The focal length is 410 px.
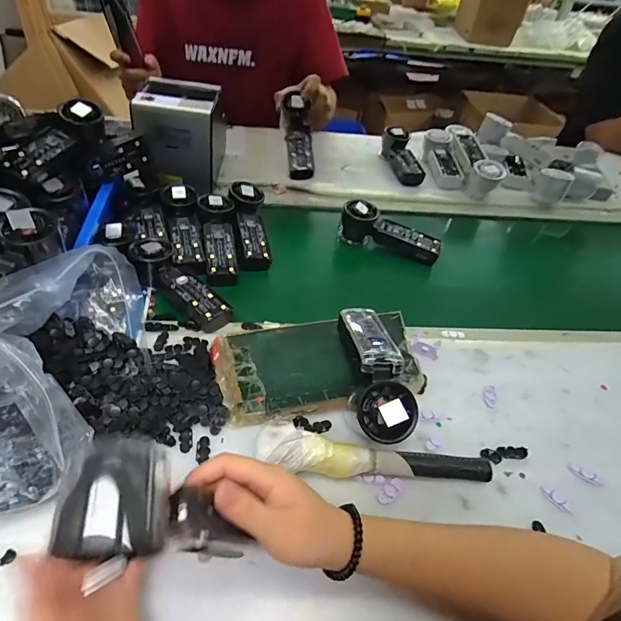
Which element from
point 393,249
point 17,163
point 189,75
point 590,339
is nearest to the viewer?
point 17,163

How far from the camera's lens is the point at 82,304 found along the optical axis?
1.496 feet

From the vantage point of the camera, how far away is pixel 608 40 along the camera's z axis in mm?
1412

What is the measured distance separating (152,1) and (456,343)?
107.4 centimetres

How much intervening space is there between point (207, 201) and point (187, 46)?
633mm

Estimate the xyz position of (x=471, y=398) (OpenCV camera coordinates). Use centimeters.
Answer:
(18.3, 10.3, 49.1)

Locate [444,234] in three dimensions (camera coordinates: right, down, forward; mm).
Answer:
(292, -165, 961)

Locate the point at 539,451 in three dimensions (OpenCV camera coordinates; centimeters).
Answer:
(23.6, 14.8, 44.7)

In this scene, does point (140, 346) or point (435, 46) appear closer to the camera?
point (140, 346)

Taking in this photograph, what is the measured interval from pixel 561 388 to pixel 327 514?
0.364 metres

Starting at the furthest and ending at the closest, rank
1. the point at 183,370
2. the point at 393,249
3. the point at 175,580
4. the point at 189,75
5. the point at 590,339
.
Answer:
the point at 189,75, the point at 393,249, the point at 590,339, the point at 183,370, the point at 175,580

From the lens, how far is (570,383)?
1.714ft

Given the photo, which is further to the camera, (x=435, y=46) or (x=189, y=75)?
(x=435, y=46)

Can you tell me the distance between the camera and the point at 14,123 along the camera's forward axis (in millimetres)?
502

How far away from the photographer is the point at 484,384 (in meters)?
0.509

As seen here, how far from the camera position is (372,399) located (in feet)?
1.303

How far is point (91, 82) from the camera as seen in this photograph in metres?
1.405

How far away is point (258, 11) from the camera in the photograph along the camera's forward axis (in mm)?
991

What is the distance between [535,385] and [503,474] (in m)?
0.139

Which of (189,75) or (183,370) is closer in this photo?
(183,370)

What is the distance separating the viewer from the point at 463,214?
0.882 meters

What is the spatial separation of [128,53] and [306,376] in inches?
29.62

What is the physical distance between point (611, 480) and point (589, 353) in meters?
0.191
